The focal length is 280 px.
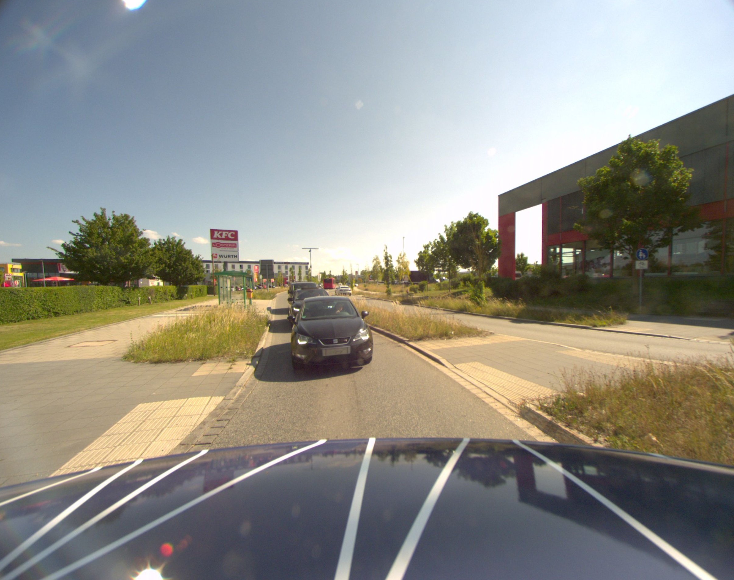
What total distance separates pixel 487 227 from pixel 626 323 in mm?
18257

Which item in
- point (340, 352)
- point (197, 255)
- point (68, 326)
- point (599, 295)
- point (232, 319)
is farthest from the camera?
point (197, 255)

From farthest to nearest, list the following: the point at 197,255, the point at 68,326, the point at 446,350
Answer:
1. the point at 197,255
2. the point at 68,326
3. the point at 446,350

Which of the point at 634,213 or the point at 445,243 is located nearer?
the point at 634,213

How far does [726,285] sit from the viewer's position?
15.0 m

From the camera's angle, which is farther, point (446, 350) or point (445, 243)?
point (445, 243)

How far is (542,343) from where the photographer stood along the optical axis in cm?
799

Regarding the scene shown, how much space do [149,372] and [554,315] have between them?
14.8 meters

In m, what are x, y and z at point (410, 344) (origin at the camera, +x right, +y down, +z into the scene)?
(1.23, 1.53, 7.68)

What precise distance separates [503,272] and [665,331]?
25.6 m

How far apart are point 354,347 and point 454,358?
242cm

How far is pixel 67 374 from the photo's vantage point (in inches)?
226

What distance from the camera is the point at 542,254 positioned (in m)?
28.5

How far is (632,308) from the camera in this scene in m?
14.6

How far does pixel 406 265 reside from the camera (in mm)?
45757

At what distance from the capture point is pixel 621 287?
1834 cm

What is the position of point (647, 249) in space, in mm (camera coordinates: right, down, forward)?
(15244, -2190, 14875)

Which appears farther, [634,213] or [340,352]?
[634,213]

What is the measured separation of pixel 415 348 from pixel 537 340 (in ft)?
13.5

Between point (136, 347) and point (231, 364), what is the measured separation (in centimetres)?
379

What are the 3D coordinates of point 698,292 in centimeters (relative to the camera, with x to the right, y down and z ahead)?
(1786, 14, 1460)

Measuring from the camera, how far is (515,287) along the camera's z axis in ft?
70.9

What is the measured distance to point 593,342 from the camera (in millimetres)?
8034
